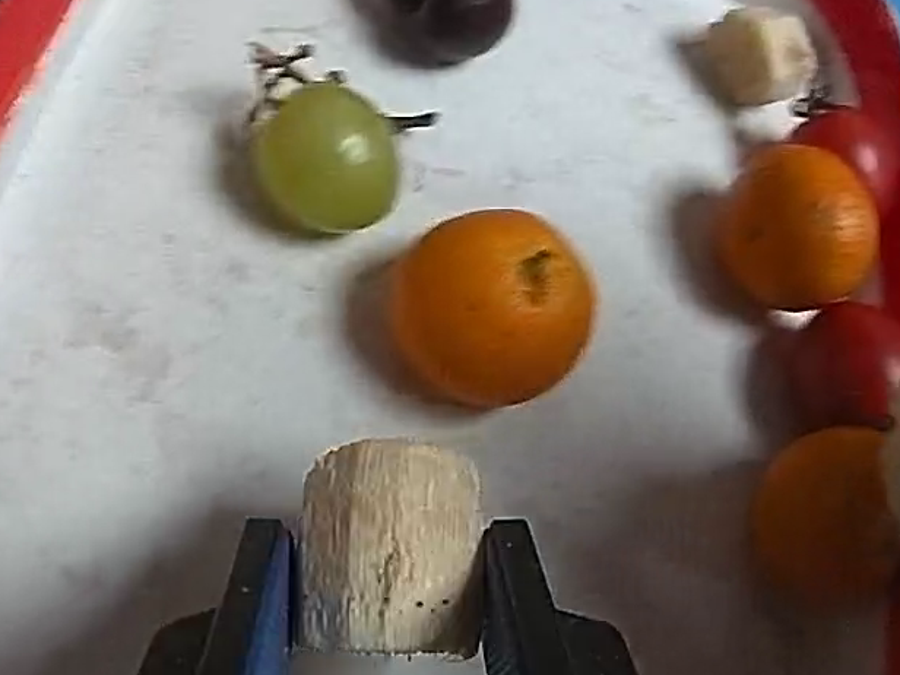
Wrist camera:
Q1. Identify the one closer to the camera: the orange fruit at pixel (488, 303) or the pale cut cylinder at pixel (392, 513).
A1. the pale cut cylinder

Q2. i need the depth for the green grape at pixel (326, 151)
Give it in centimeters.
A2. 15.2 centimeters

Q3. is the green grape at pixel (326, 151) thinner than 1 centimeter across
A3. no

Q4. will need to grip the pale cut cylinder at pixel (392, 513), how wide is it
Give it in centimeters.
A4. 2.3 centimeters

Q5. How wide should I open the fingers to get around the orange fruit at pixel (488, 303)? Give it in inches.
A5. 1.3 inches

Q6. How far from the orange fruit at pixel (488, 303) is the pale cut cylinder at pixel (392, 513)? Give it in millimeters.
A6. 44 millimeters

